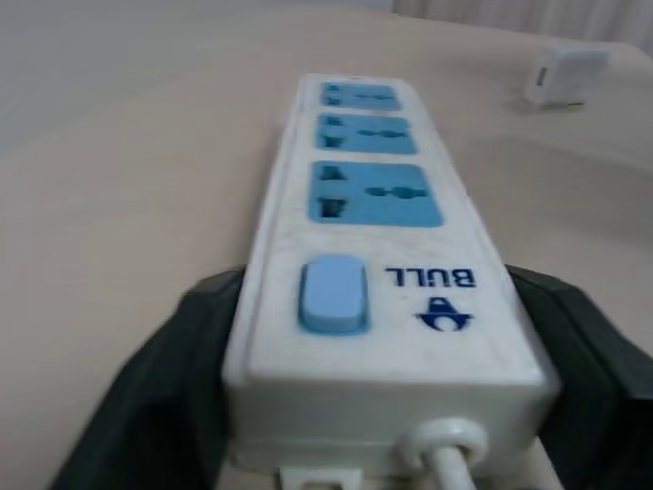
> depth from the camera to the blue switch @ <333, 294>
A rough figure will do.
78 mm
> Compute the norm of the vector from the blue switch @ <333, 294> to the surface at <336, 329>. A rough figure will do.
7 mm
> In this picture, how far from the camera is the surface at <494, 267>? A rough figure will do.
90 mm
